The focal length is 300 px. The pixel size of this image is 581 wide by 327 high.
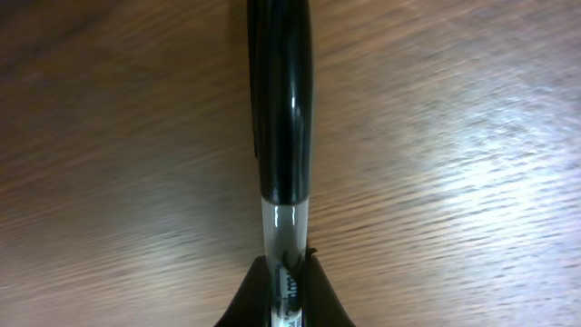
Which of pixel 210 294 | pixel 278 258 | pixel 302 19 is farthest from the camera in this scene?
pixel 210 294

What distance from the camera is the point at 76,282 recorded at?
0.115 metres

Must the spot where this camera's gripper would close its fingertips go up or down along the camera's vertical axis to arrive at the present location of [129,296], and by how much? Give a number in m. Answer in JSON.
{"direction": "down", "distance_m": 0.019}

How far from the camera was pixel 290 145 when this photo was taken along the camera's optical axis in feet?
0.241

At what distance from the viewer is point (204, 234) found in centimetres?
9.9

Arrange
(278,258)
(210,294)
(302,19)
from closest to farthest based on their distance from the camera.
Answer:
(302,19) < (278,258) < (210,294)

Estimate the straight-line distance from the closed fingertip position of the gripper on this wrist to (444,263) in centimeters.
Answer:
5.1

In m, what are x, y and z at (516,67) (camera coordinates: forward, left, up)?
(0.068, -0.054, 0.022)

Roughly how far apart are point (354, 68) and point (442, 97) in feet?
0.076

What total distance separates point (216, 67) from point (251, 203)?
0.135 ft

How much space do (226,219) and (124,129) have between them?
0.040 m

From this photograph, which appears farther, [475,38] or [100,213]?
[100,213]

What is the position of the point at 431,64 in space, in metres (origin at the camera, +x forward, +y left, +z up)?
(0.069, -0.034, 0.023)

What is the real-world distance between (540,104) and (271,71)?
0.216 ft

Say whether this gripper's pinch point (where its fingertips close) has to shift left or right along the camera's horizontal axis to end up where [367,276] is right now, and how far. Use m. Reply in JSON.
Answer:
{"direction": "right", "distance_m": 0.027}

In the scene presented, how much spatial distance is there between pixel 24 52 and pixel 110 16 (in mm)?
27

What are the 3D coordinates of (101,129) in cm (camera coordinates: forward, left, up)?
(8.4, 5.4, 1.0)

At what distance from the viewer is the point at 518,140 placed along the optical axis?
7.6 cm

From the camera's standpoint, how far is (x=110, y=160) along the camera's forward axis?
89 mm

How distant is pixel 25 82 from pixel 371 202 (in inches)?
4.05

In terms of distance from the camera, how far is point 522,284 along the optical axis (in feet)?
0.317

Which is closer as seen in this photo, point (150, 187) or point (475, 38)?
point (475, 38)

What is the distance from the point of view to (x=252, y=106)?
0.077 m

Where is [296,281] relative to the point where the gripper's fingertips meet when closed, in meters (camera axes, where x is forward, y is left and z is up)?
(-0.007, -0.003, 0.000)

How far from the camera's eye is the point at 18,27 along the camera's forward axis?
74 millimetres

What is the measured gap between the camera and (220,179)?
0.290 ft

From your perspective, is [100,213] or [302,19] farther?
[100,213]
